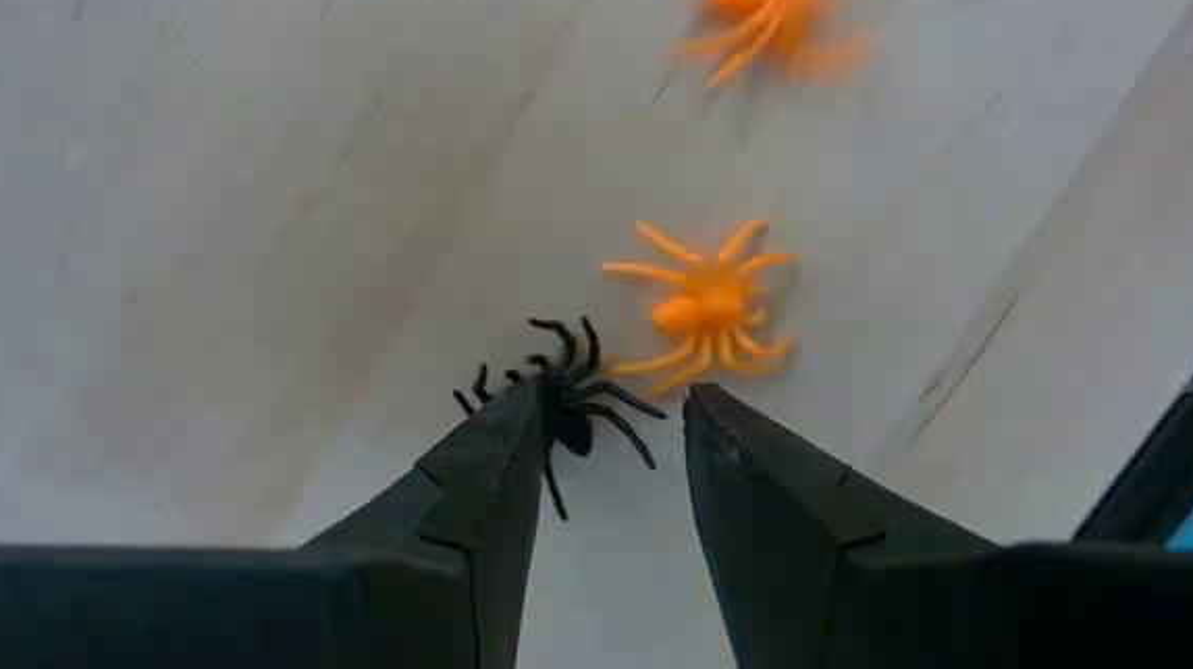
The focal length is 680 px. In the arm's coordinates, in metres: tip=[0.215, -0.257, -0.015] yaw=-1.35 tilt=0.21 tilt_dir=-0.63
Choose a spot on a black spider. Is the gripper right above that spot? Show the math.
Black spider: pixel (568, 406)
Spot straight below the gripper: (619, 418)
Gap right in the image ≈ -0.009 m
Gap up in the image ≈ 0.004 m
Image right, in the arm's axes = (cos(yaw), sin(yaw)) = (cos(-1.35), sin(-1.35)) = (0.219, -0.976)
Image up, in the arm's axes = (-sin(yaw), cos(yaw)) = (0.976, 0.219)
Move = gap right · image right + gap up · image up = -0.009 · (0.219, -0.976) + 0.004 · (0.976, 0.219) = (0.002, 0.010) m
Target = tip + move = (0.215, -0.257) + (0.002, 0.010) = (0.217, -0.247) m
Length of the move = √(0.002² + 0.010²) = 0.010 m
Lined up (within 0.02 m)? 0.010 < 0.02, so yes
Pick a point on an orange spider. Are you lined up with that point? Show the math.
Orange spider: pixel (703, 316)
Spot straight below the gripper: (619, 418)
Gap right in the image ≈ 0.011 m
Gap up in the image ≈ 0.018 m
Image right, in the arm's axes = (cos(yaw), sin(yaw)) = (cos(-1.35), sin(-1.35)) = (0.219, -0.976)
Image up, in the arm's axes = (-sin(yaw), cos(yaw)) = (0.976, 0.219)
Move = gap right · image right + gap up · image up = 0.011 · (0.219, -0.976) + 0.018 · (0.976, 0.219) = (0.020, -0.007) m
Target = tip + move = (0.215, -0.257) + (0.020, -0.007) = (0.235, -0.264) m
Length of the move = √(0.020² + (-0.007)²) = 0.021 m
Lined up (within 0.02 m)? 0.021 ≥ 0.02, so no
